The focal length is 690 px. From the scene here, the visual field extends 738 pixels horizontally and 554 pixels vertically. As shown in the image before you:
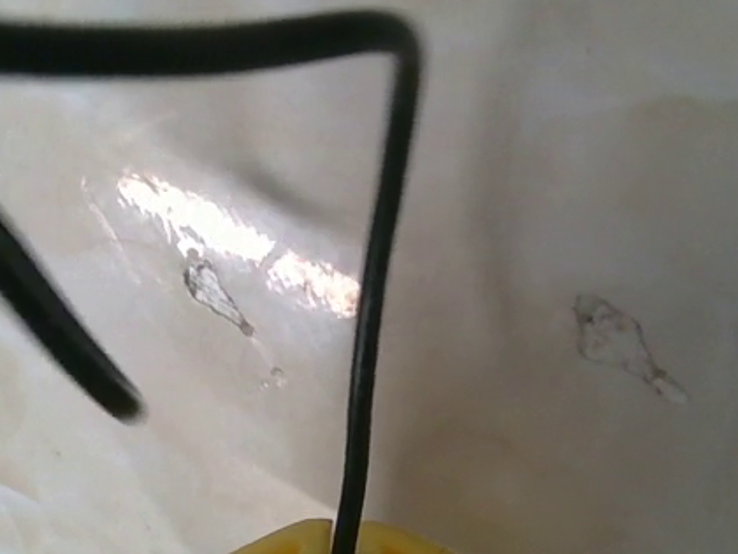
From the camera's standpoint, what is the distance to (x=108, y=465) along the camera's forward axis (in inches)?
4.43

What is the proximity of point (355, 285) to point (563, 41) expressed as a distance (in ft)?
0.12

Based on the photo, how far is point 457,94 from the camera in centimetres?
7.6

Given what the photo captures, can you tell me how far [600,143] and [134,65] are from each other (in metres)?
0.06

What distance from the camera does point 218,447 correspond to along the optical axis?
0.340ft

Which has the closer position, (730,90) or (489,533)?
(730,90)

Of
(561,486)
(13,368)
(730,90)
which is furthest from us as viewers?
(13,368)

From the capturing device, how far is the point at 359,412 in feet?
0.30

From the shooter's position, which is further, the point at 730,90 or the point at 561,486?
the point at 561,486

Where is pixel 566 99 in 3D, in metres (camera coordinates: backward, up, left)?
(-0.073, 0.018, -0.020)

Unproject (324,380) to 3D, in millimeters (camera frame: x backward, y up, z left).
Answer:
(-94, -14, 6)

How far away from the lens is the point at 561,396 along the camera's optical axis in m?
0.08

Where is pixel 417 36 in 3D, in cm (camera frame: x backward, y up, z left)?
(-7.5, 2.6, -0.5)

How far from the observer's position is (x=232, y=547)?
11.0cm

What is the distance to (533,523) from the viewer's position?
91 mm

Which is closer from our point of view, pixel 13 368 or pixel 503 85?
pixel 503 85

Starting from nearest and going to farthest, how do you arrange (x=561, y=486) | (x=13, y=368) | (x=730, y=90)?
(x=730, y=90) → (x=561, y=486) → (x=13, y=368)

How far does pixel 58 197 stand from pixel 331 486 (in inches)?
2.24

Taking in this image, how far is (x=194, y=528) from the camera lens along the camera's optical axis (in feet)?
0.36

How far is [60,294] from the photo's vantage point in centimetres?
10.3

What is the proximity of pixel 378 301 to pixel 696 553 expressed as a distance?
5.0 centimetres

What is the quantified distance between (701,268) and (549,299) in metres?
0.02
